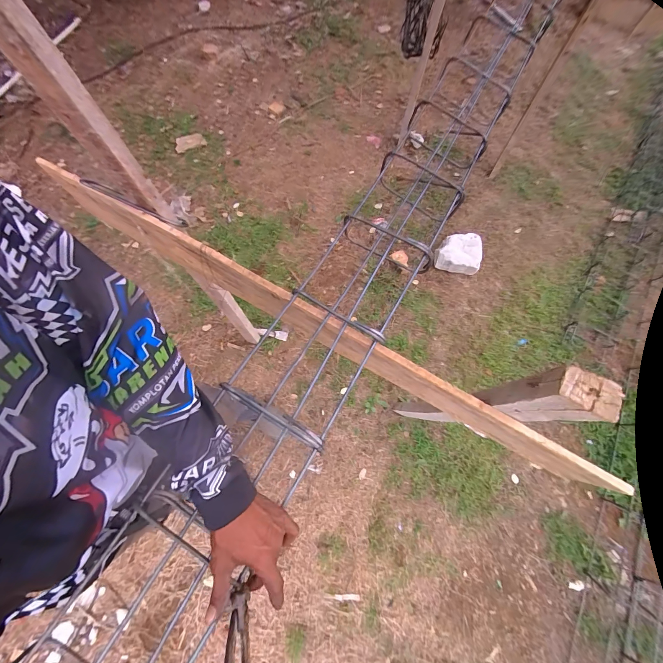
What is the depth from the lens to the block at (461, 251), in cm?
150.9
